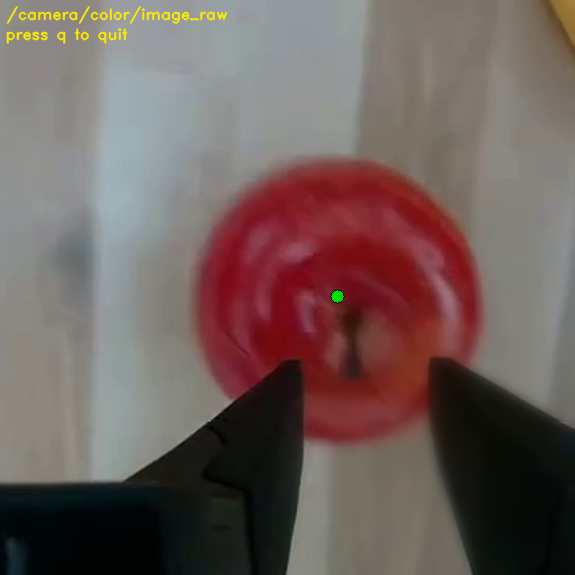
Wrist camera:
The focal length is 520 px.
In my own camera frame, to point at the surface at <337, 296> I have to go up.
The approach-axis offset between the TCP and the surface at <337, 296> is 23 mm.
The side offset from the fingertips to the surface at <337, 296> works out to 5 mm to the left.
